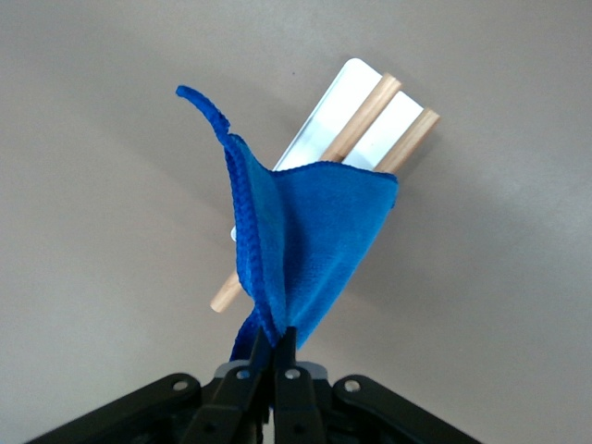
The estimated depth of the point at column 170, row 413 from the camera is 103 millimetres.
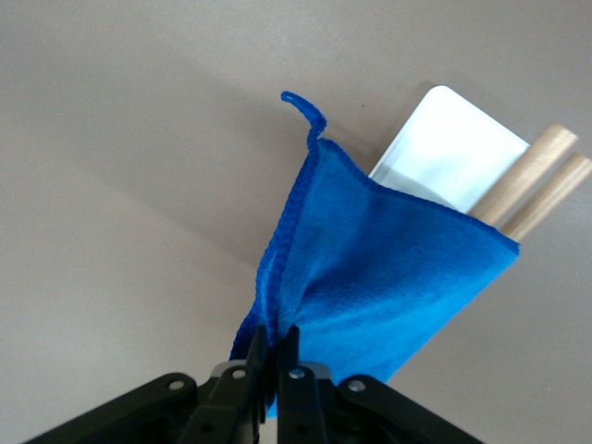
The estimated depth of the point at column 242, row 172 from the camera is 337 millimetres.
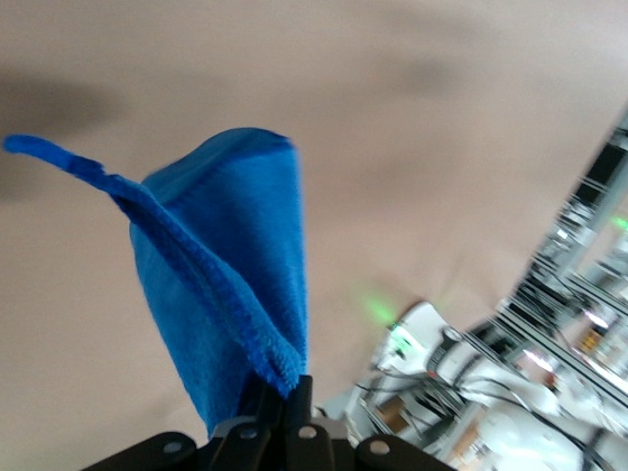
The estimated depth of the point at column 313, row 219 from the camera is 693 millimetres.
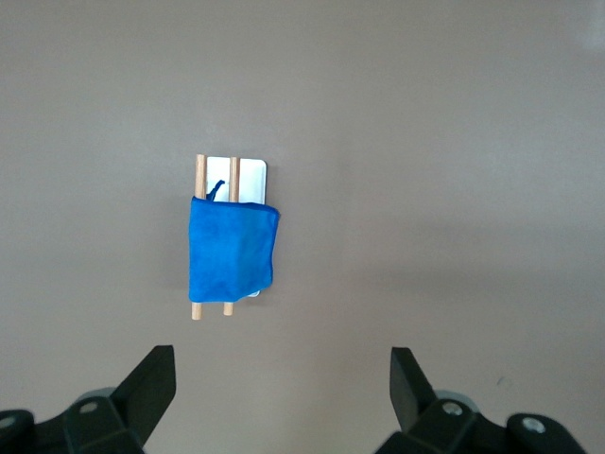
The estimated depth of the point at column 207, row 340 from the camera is 683 millimetres.
